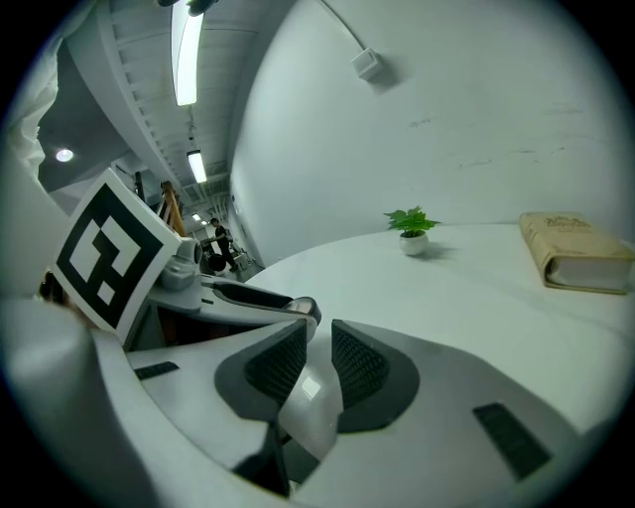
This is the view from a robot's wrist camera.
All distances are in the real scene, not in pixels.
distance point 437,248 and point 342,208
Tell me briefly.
Measured point to point, point 437,248 and point 342,208 are 50.1cm apart.
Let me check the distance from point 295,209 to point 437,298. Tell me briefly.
The straight-line distance between point 295,209 and point 437,298 is 107.4cm.
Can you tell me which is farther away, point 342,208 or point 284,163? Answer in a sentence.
Checking point 342,208 against point 284,163, the farther from the camera turns out to be point 284,163.
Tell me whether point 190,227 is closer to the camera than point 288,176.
no
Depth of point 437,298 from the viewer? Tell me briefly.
In this image, the depth of point 437,298 is roughly 16.6cm.
